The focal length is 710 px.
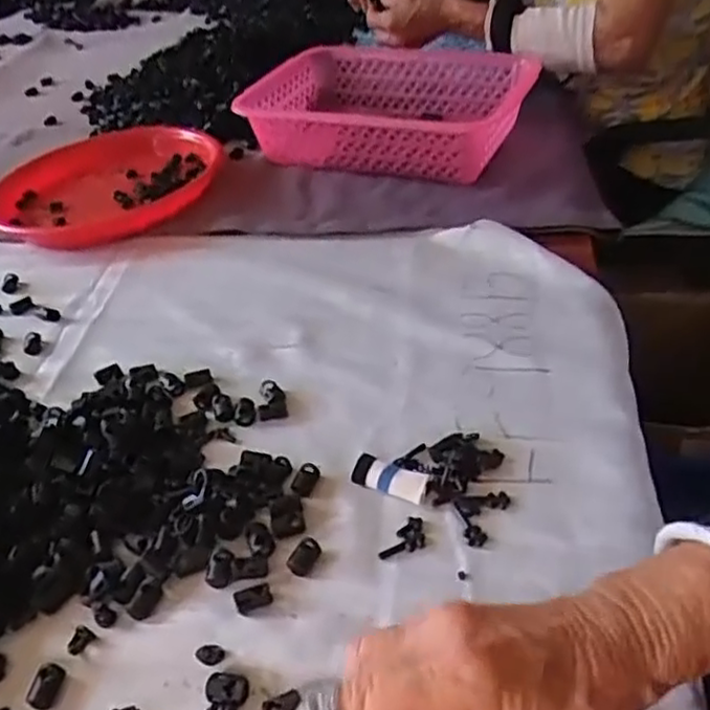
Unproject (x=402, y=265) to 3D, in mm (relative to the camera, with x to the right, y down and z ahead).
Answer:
(41, -76, 603)

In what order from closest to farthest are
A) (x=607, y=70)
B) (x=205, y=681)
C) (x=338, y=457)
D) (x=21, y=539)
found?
1. (x=205, y=681)
2. (x=21, y=539)
3. (x=338, y=457)
4. (x=607, y=70)

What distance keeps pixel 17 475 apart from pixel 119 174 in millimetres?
438

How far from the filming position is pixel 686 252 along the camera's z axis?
1.009 metres

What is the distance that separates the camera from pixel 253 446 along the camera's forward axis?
480mm

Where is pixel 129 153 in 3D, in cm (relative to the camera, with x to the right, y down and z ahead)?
(-24.9, -22.3, 78.9)

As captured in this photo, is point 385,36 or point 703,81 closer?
point 703,81

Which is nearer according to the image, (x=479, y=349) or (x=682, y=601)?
(x=682, y=601)

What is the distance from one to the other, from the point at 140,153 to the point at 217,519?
50.5 cm

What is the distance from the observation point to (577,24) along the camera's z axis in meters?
0.591

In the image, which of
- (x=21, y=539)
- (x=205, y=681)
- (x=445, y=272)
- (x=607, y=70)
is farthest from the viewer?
(x=607, y=70)

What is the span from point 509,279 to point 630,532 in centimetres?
23.3

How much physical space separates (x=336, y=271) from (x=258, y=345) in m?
0.105

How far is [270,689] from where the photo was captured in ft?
1.165

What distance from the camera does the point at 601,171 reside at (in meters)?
0.734

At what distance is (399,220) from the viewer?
25.09 inches

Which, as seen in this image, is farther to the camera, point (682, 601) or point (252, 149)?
point (252, 149)

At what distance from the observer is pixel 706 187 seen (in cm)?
74.0

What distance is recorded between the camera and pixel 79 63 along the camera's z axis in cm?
105.9

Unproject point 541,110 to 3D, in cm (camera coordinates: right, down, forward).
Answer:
(17.7, -23.2, 66.8)

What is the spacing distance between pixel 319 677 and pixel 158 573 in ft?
0.354

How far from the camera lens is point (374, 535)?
0.412 m

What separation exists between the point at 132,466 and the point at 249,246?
10.46 inches
